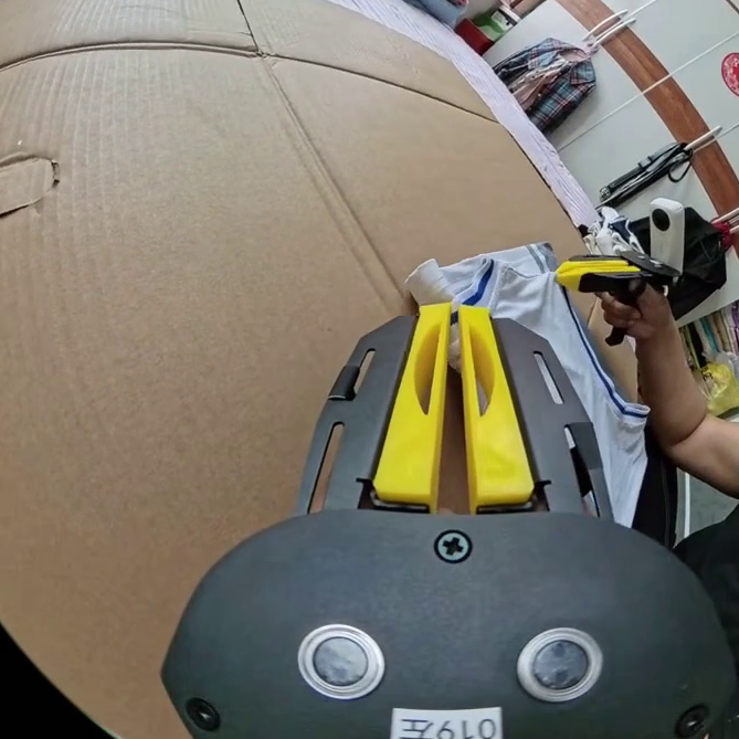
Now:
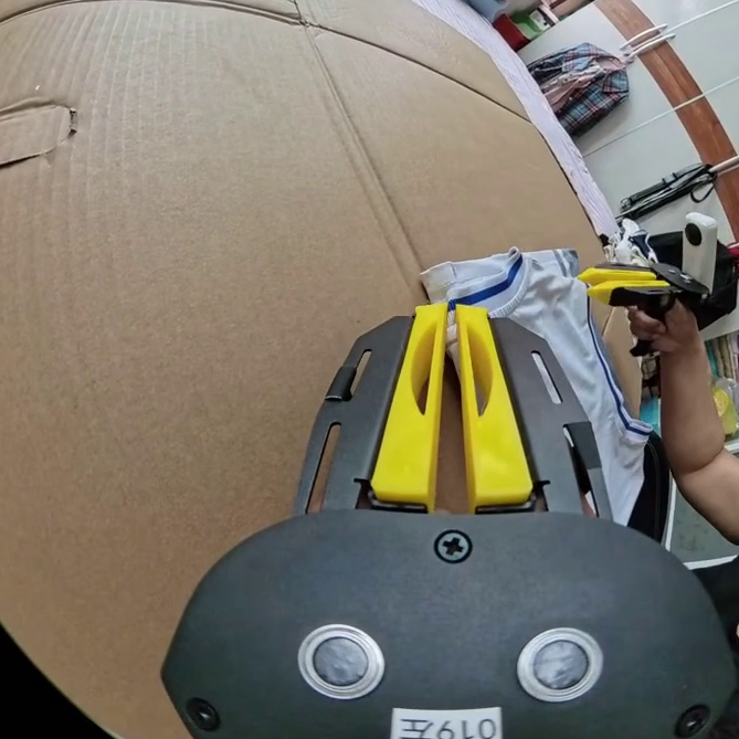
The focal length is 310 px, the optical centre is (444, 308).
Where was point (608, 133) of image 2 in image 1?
[579, 124]
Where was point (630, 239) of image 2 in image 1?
[609, 226]
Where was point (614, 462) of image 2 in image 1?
[614, 448]
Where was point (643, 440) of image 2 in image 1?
[641, 422]
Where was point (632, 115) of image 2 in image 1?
[602, 104]
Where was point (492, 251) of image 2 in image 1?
[464, 253]
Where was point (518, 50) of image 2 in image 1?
[483, 53]
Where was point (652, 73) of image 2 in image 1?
[617, 60]
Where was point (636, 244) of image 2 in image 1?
[616, 231]
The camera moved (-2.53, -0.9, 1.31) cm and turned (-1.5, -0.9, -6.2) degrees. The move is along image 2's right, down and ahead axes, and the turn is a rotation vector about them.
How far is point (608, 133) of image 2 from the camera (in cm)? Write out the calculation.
Same point in image 1: (579, 124)
Lens distortion: too large to triangulate
Estimated depth ~ 233.8 cm
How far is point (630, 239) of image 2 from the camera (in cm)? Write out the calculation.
Same point in image 1: (609, 226)
Lens distortion: too large to triangulate
Estimated depth ~ 114.8 cm
